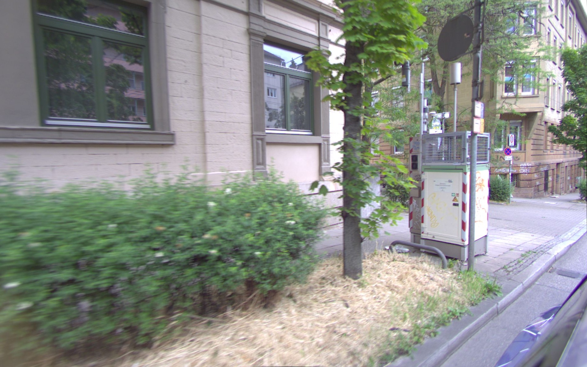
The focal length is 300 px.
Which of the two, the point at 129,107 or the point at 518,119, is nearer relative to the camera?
the point at 129,107

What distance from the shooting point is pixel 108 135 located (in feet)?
13.9

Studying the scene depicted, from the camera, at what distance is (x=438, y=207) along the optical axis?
5.04 metres

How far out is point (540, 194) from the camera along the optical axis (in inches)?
799

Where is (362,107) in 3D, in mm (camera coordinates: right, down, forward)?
(792, -761, 3305)

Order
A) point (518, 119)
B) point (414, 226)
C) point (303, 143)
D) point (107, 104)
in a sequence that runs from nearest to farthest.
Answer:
point (107, 104)
point (414, 226)
point (303, 143)
point (518, 119)

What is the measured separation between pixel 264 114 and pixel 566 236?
26.7 feet

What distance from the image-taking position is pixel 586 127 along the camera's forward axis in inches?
717

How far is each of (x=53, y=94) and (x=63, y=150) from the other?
3.08 ft

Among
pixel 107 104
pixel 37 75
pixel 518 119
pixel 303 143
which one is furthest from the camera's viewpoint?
pixel 518 119

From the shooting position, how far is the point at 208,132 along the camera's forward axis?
5201 mm

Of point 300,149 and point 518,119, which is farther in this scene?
point 518,119

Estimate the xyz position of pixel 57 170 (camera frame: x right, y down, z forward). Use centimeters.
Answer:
(-303, -11, 395)

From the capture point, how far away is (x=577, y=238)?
7.58 m

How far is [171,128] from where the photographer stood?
485cm

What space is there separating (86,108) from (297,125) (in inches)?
168

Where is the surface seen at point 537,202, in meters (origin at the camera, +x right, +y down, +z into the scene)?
(12.90, 1.15, 15.76)

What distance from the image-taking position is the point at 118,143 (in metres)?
4.31

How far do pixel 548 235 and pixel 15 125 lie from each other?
10.6 m

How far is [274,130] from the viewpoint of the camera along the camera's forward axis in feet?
20.9

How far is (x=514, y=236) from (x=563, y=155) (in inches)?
1060

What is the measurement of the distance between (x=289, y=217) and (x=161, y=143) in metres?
2.88

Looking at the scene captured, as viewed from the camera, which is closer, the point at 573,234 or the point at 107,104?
the point at 107,104
